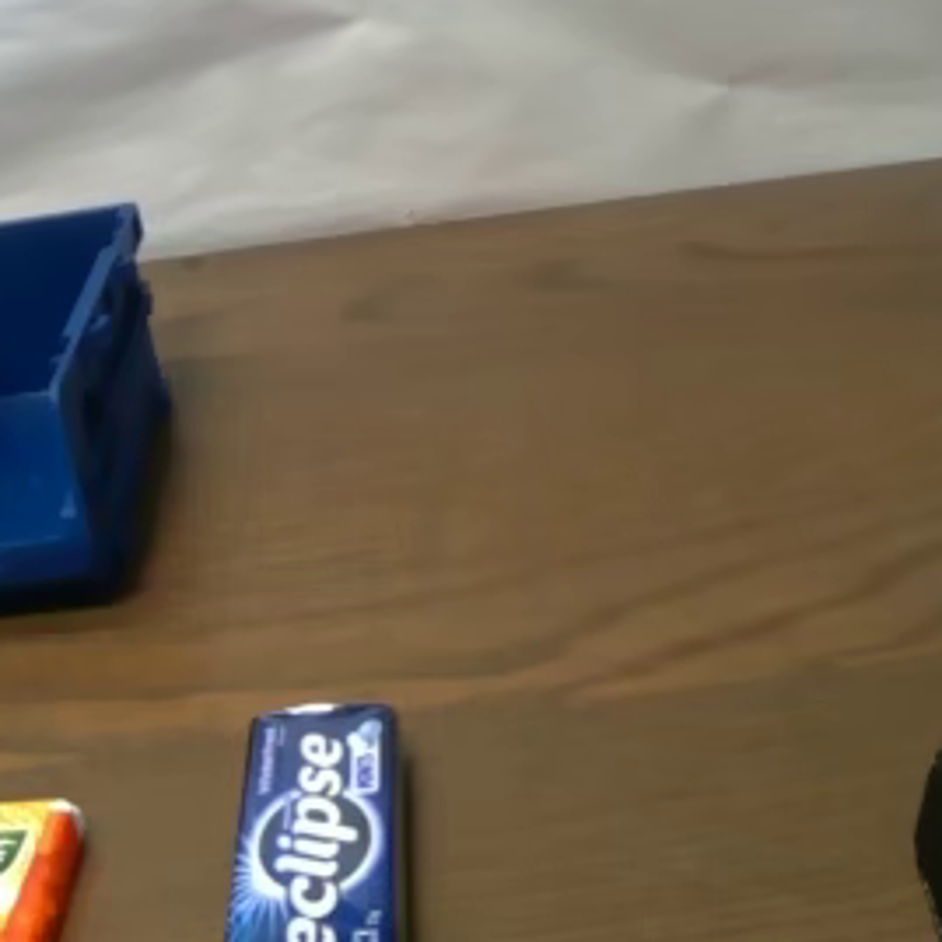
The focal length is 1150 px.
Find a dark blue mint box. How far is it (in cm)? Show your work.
Pixel: (316, 912)
Opposite edges: (236, 851), (404, 848)
Apparent size = √((404 - 236)² + (851 - 848)²) = 168 px
True size ≈ 3.9 cm
Depth = focal length × true size / apparent size = 1150 × 3.9 / 168 = 26.7 cm
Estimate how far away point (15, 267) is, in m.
0.48
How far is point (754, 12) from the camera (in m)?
0.57
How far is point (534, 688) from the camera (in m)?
0.33
